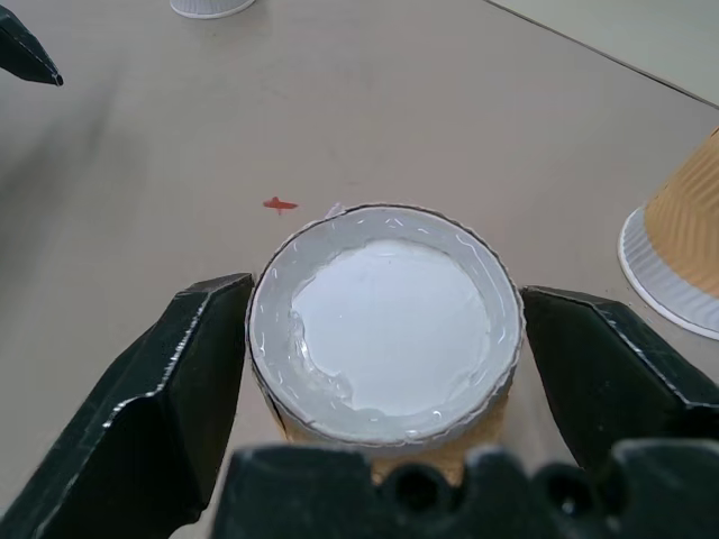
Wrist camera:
Report the depth value at pixel 180,327. [cm] Reply in plain English.
Pixel 180,327 lies at roughly 7.0 cm from the camera.
Tell me the distance from the viewpoint to pixel 329,295. [cm] Reply in plain English.
In camera coordinates, pixel 329,295 has a depth of 8.7 cm.
Estimate the true distance between pixel 329,295 and pixel 610,368. [cm] Reply in plain English.
A straight line from pixel 329,295 to pixel 610,368 would be 5.0 cm long.
